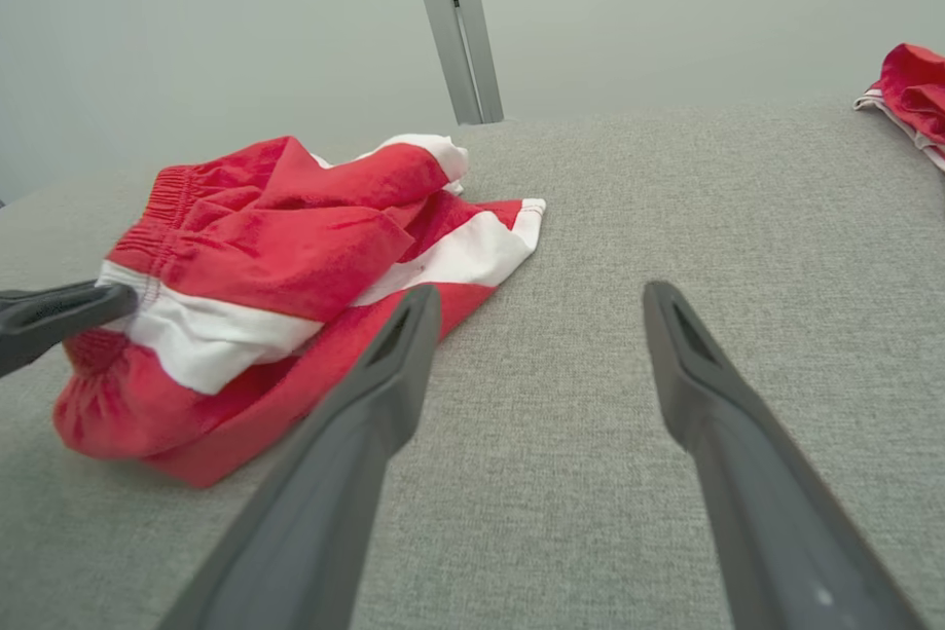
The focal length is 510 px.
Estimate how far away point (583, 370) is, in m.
0.20
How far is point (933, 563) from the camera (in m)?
0.14
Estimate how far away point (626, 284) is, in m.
0.23
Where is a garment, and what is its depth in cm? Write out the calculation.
Pixel: (278, 248)
Endpoints: (54, 413), (462, 150)
Size in pixels = √((462 - 54)² + (413 - 150)²) = 485 px
Real size ≈ 19.6 cm
Distance = focal length · real size / size in pixels = 510 · 19.6 / 485 = 20.6 cm
